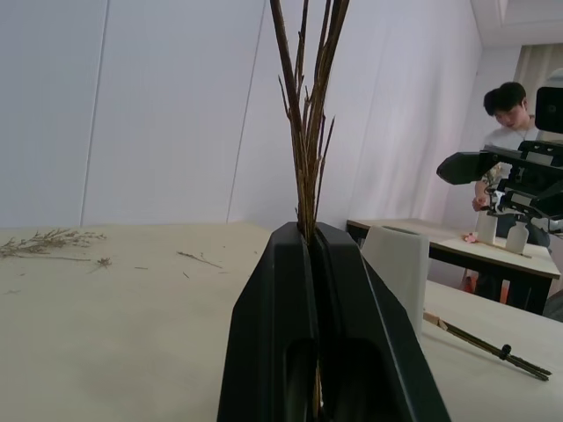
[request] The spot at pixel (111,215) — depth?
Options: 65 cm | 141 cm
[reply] 65 cm
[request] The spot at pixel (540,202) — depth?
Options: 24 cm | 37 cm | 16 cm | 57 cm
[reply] 24 cm
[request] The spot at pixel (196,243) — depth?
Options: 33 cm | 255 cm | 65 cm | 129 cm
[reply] 65 cm
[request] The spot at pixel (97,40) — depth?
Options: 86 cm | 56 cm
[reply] 56 cm
